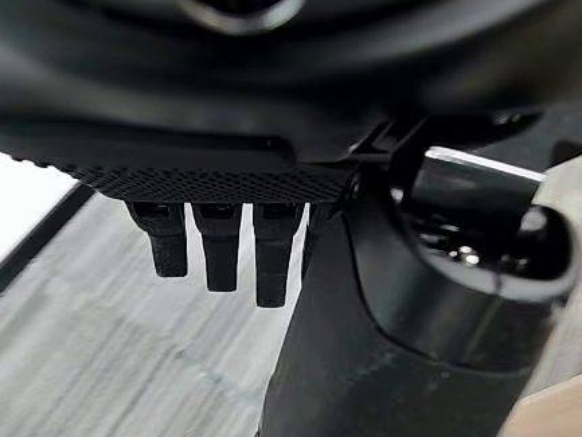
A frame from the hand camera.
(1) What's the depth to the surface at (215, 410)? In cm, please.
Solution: 47.7 centimetres
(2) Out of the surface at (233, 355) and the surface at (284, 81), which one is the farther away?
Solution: The surface at (233, 355)
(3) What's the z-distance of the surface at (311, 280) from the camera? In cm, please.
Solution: 7.4 centimetres
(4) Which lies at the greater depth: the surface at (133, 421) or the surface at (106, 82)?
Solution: The surface at (133, 421)
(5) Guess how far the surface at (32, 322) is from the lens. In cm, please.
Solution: 52.8 centimetres
